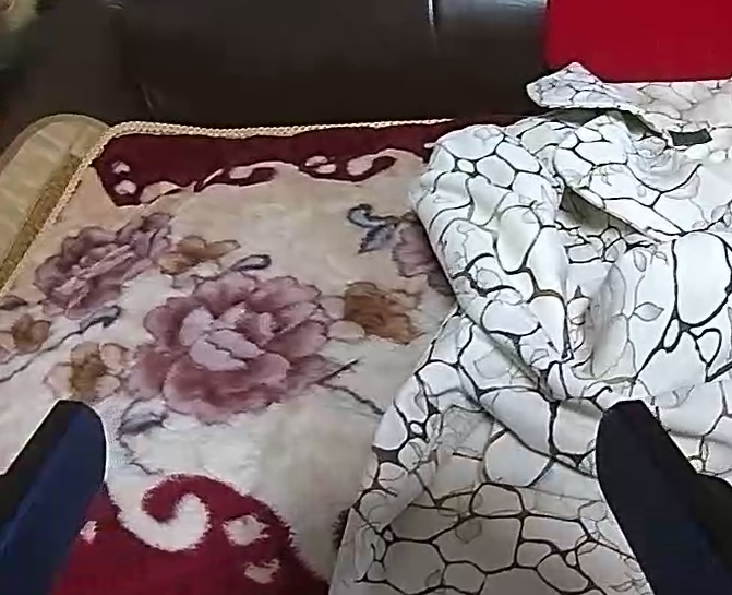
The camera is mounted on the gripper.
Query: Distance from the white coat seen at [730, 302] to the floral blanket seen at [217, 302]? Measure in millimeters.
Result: 317 millimeters
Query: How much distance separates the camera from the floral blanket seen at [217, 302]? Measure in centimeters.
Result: 44.8 centimeters
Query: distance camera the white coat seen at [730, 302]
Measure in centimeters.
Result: 28.1 centimeters
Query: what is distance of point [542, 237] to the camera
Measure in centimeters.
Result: 34.9 centimeters
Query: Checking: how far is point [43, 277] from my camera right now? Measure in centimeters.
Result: 51.7 centimeters
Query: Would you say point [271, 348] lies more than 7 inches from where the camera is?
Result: yep
